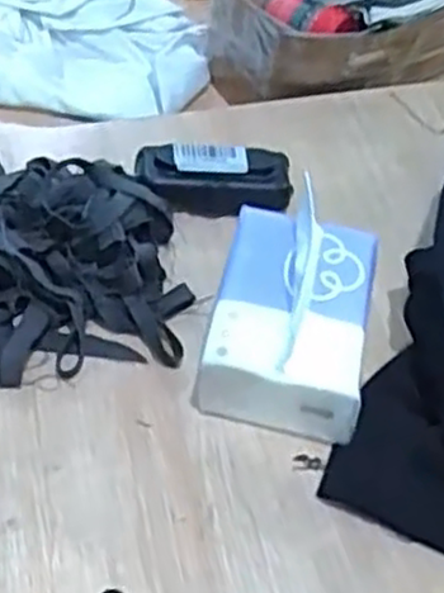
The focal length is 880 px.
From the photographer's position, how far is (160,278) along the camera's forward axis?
548 mm

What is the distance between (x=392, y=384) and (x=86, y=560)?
19.9 centimetres

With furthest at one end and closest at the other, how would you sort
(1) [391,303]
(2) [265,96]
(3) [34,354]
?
(2) [265,96] > (1) [391,303] > (3) [34,354]

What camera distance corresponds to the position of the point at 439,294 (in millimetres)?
504

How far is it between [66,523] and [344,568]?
0.481 ft

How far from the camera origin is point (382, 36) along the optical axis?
26.40 inches

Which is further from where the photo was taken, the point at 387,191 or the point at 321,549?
the point at 387,191

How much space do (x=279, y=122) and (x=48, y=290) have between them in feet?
0.82

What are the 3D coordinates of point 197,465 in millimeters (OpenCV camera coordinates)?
(-15, 94, 496)

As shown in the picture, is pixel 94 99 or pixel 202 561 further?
pixel 94 99

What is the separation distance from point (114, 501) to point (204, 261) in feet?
0.58

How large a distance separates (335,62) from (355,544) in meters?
0.37

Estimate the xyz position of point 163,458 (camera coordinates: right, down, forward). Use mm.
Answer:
(-34, 90, 497)

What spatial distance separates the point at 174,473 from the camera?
49.1cm

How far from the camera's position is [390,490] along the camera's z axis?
1.591 feet

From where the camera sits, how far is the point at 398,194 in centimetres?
62.2

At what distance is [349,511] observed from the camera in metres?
0.49

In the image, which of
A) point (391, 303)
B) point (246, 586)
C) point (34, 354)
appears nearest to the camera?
point (246, 586)

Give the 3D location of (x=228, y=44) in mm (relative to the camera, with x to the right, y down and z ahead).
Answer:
(5, -209, 723)

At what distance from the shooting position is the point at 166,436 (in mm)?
504

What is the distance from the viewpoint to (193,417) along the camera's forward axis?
513mm

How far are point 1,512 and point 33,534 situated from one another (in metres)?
0.02

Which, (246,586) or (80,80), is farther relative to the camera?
(80,80)
